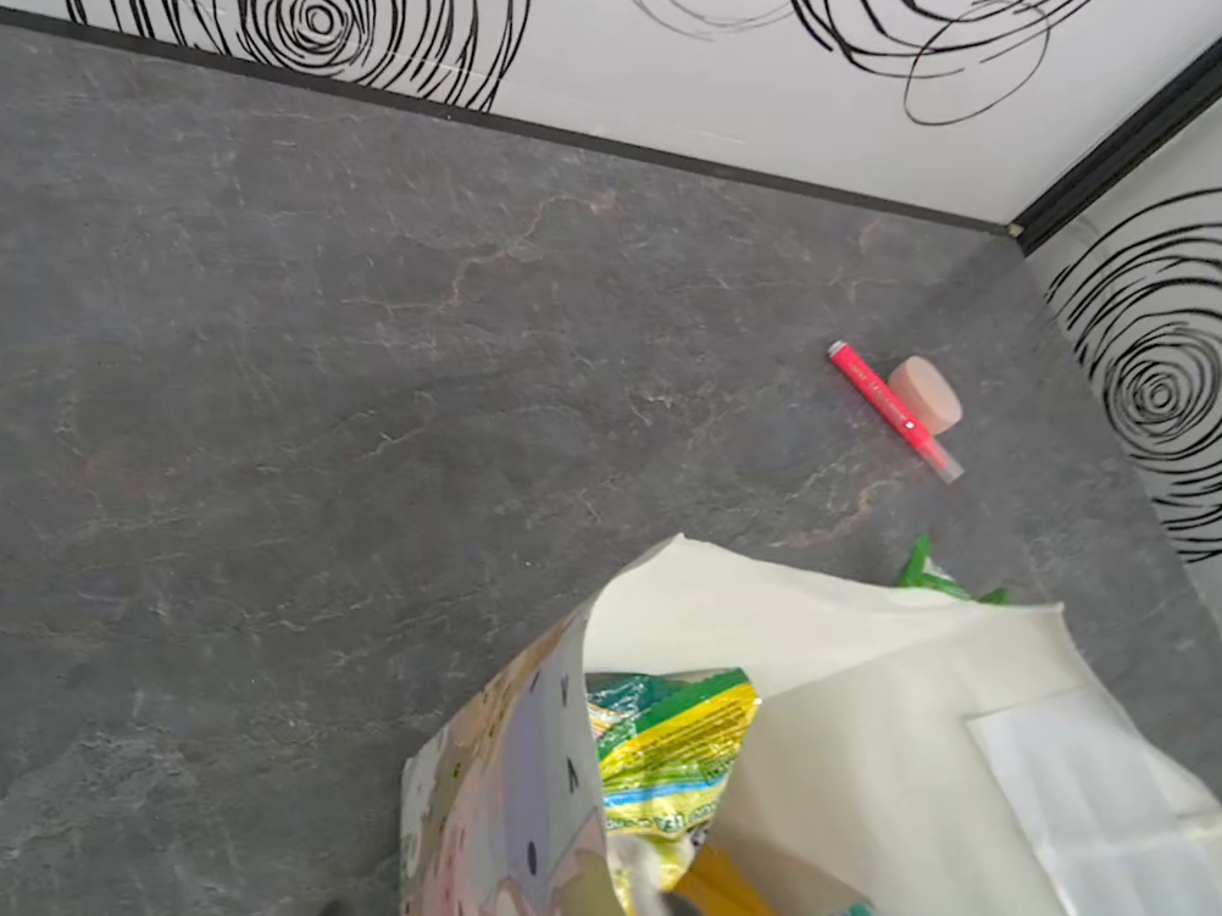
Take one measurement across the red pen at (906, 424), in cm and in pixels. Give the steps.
True size ≈ 13.5 cm
Opposite edges: (832, 344), (956, 478)
Size in the image = √((956 − 832)² + (478 − 344)²) = 183 px
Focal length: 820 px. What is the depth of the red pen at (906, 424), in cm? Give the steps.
Distance from the camera = focal length × true size ÷ size in the image = 820 × 13.5 ÷ 183 = 60.5 cm
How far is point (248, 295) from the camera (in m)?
0.481
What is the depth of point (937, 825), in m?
0.258
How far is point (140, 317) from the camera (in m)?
0.450
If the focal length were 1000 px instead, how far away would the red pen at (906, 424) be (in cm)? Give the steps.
Distance from the camera = focal length × true size ÷ size in the image = 1000 × 13.5 ÷ 183 = 73.8 cm
